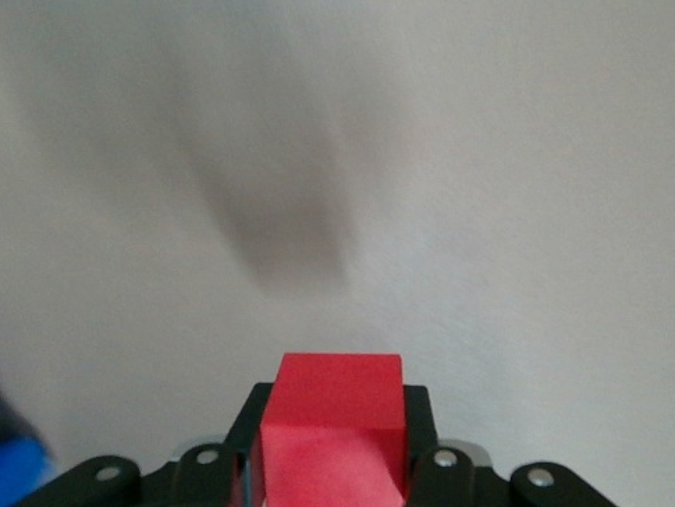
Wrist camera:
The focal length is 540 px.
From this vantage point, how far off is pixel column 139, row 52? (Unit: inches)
7.6in.
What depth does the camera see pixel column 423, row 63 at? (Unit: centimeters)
19.1cm.
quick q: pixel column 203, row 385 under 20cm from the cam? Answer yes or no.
No.
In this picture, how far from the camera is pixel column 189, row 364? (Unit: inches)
9.2in.
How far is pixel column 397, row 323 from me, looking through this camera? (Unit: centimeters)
22.7cm.
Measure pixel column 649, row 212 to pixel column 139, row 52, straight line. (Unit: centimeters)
20.7cm.
